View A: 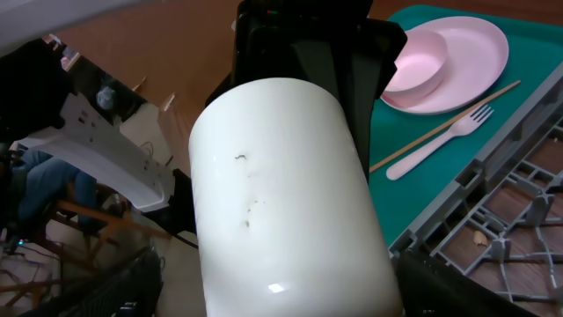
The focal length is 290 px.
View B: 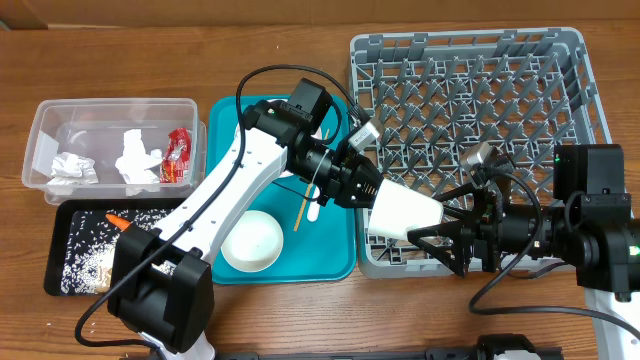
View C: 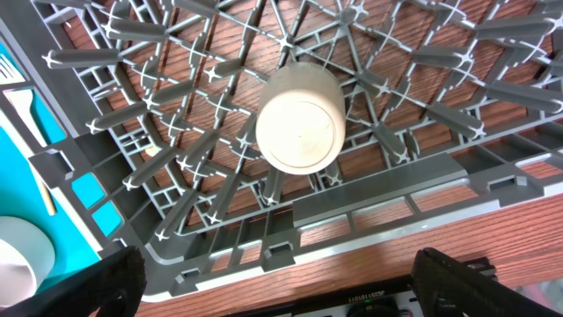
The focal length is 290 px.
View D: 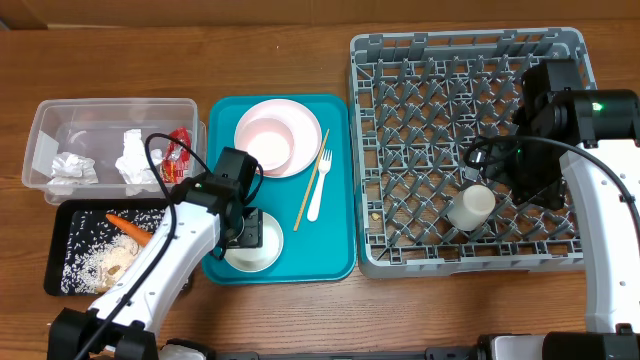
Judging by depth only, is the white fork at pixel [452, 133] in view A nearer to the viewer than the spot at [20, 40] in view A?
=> Nope.
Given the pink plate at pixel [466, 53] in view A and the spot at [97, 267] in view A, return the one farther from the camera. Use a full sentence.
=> Given the pink plate at pixel [466, 53] in view A and the spot at [97, 267] in view A, the farther one from the lens is the spot at [97, 267] in view A.
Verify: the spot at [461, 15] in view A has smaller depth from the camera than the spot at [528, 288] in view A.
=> Nope.
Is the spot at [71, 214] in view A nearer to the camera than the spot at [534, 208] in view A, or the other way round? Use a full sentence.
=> Measured from the camera, the closer of the spot at [534, 208] in view A and the spot at [71, 214] in view A is the spot at [534, 208] in view A.
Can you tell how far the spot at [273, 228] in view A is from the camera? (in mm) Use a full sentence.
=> Seen from the camera, the spot at [273, 228] in view A lies at a depth of 79 mm.
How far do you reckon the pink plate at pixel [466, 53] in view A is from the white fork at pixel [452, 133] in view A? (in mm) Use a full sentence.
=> The pink plate at pixel [466, 53] in view A and the white fork at pixel [452, 133] in view A sit about 142 mm from each other.
